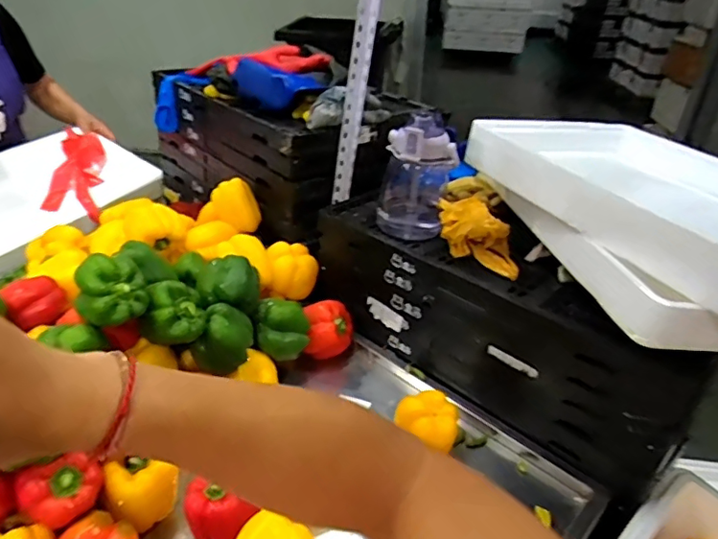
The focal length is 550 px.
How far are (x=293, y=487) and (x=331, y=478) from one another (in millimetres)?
20

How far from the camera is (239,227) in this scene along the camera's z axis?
1041 mm

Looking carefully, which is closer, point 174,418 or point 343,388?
point 174,418

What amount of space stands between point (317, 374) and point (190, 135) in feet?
2.147

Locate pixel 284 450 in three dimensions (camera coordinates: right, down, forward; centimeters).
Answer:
(-3.8, 9.1, 27.3)

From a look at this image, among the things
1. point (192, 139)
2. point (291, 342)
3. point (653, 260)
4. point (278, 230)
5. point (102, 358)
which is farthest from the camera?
point (192, 139)

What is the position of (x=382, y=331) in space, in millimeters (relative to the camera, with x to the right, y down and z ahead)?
(39, 108, 956)

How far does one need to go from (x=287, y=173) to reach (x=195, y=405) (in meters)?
0.747

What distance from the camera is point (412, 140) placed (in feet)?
2.741

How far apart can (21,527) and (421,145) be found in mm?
700

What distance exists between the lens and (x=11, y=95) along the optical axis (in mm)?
1439

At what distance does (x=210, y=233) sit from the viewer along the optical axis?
1016mm

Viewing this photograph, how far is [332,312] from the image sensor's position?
964 mm

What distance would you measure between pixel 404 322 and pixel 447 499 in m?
0.628

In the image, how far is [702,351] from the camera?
646 mm

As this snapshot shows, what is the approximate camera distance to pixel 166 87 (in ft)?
4.048

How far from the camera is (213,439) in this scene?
261 millimetres

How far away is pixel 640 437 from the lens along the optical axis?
697 mm

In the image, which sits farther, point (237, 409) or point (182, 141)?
point (182, 141)

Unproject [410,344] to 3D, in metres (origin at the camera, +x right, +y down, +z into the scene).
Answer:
(0.086, 0.127, 0.924)

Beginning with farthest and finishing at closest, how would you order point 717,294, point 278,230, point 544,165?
1. point 278,230
2. point 544,165
3. point 717,294

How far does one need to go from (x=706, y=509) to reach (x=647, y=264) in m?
0.377

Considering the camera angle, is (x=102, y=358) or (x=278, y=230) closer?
(x=102, y=358)
